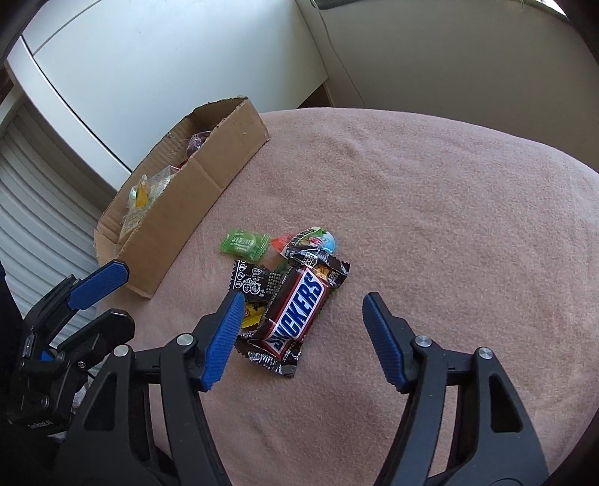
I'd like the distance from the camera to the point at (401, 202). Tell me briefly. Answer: About 15.9 centimeters from the camera.
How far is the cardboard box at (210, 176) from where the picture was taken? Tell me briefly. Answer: Looks like 22.4 centimeters.
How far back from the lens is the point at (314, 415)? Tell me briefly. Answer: Close to 10.5 centimeters.
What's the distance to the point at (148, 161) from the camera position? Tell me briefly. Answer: The depth is 29.3 centimeters.
